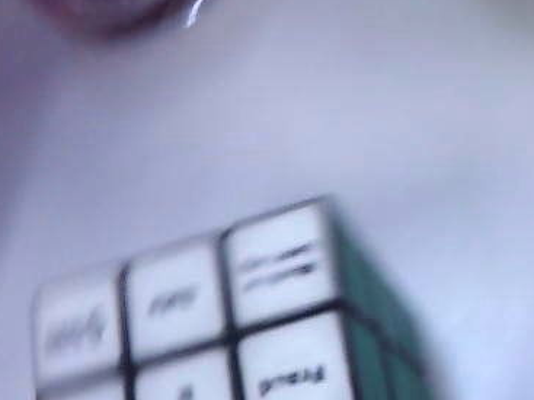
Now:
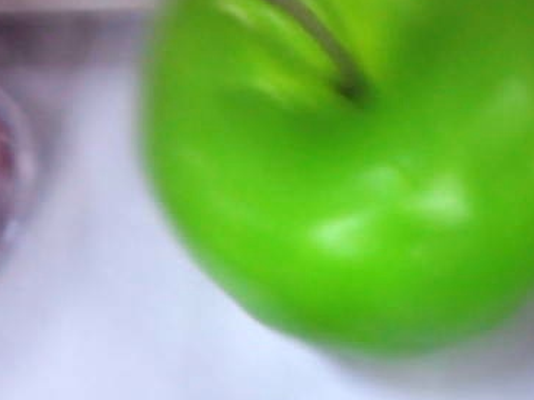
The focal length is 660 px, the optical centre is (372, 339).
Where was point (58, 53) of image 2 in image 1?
out of view
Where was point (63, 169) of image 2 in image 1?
out of view
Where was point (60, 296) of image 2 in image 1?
[262, 19]
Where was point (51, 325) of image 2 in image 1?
[254, 42]
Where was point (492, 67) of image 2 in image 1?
out of view
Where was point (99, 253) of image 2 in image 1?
out of view
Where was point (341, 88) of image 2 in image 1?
out of view
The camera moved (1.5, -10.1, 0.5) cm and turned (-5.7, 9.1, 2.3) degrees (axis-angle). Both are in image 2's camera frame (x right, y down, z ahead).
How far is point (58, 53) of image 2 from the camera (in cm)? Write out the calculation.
Match in image 1: out of view, so can't triangulate
Estimated depth: about 18.4 cm
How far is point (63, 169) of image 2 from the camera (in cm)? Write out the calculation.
Match in image 1: out of view, so can't triangulate
Estimated depth: about 17.9 cm
